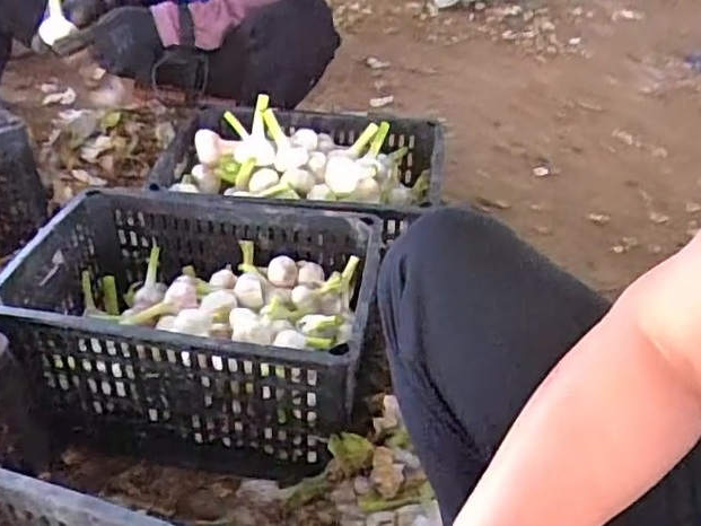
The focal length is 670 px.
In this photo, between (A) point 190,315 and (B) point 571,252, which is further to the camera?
(B) point 571,252

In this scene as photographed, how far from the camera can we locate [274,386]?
77.3 centimetres

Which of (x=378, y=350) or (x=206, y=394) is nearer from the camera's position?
(x=206, y=394)

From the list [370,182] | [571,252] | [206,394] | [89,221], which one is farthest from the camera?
[571,252]

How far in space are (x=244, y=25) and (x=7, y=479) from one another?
36.87 inches

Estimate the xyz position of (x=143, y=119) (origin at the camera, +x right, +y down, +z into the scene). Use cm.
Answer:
(-43.8, -30.5, 142.1)

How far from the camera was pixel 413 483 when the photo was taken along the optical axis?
0.766m

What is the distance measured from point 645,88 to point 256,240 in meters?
1.687

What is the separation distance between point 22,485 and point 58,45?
89.2cm

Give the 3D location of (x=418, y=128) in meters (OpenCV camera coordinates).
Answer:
(0.126, -0.252, 1.264)

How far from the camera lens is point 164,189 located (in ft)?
3.368

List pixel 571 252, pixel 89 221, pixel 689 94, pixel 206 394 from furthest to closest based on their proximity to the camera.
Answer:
pixel 689 94, pixel 571 252, pixel 89 221, pixel 206 394

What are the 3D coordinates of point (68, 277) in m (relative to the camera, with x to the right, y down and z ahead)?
(-0.397, 0.020, 0.942)

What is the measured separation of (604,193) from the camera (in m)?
1.553

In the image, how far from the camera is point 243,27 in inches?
50.08

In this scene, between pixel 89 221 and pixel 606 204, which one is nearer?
pixel 89 221

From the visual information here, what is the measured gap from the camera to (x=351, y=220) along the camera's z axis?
0.970 metres

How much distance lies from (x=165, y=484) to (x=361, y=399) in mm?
283

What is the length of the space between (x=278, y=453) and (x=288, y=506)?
6.4 cm

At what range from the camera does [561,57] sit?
94.65 inches

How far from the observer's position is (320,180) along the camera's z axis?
1127mm

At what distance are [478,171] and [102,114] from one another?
84.8 centimetres

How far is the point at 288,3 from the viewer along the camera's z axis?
4.202 ft
